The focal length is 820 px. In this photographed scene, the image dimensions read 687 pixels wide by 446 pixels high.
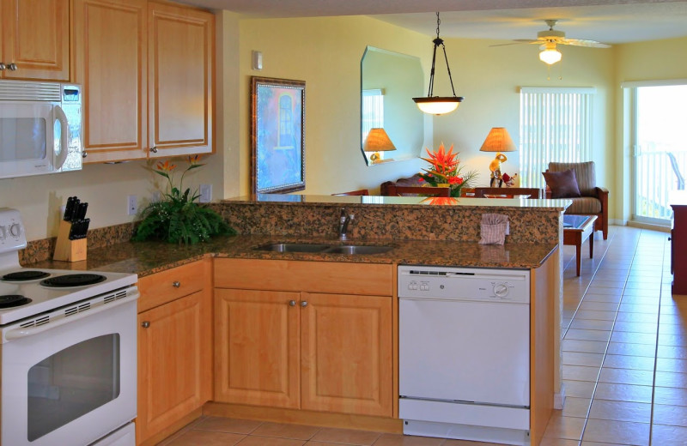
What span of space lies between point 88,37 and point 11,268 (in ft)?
3.34

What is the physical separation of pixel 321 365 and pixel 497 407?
83 cm

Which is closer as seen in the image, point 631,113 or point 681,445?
point 681,445

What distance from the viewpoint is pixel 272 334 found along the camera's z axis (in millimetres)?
3887

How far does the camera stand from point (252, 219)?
456cm

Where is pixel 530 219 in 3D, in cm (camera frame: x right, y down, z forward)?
(93, -2, 409)

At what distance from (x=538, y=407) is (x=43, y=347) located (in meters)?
2.12

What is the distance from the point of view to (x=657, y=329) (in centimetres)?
566

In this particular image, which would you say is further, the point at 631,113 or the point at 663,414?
the point at 631,113

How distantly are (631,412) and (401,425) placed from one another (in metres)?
1.17

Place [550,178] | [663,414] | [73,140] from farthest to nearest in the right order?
[550,178] → [663,414] → [73,140]

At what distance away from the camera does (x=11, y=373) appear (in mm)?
2643

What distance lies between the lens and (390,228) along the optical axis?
4.34 meters

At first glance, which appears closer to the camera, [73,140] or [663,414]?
[73,140]

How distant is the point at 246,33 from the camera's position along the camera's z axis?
5125 millimetres

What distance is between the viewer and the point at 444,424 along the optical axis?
12.4 feet

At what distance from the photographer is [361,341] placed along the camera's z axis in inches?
149

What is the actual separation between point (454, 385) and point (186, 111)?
6.29 ft

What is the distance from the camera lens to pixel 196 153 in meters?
4.36

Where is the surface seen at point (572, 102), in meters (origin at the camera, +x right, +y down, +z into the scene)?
(3.10, -1.63, 11.11)

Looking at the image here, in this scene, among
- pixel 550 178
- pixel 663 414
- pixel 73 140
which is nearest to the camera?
pixel 73 140

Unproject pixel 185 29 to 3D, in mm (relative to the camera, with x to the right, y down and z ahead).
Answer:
(-796, -978, 4145)

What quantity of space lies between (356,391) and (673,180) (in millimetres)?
8238
